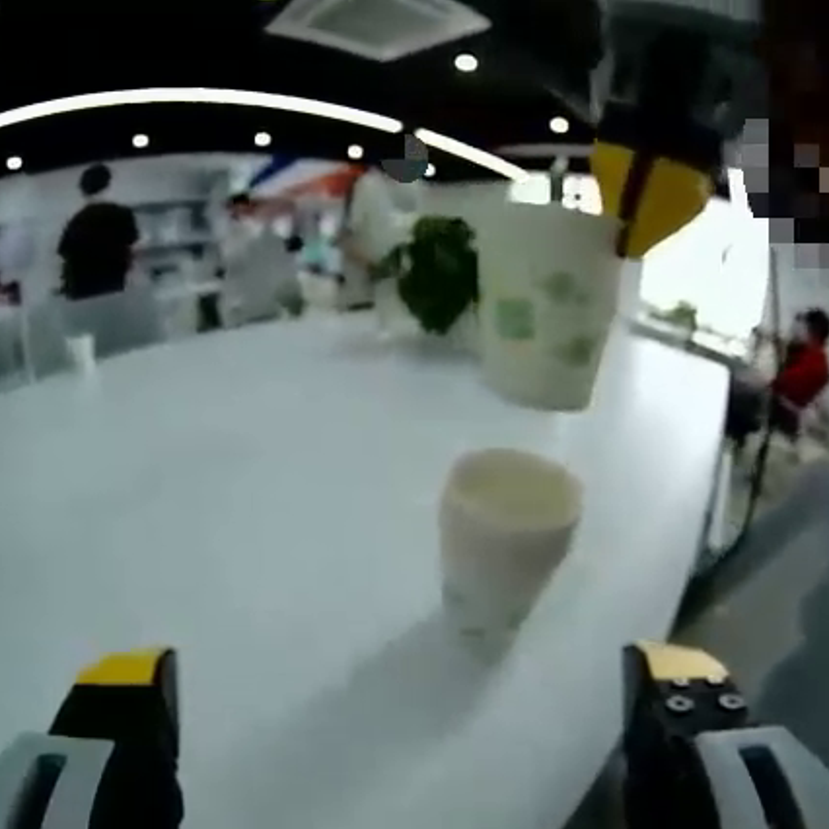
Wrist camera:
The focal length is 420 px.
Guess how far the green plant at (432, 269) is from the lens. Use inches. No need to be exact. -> 29 in
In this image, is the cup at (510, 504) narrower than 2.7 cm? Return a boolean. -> false
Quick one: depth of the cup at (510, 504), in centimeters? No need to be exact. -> 20 cm
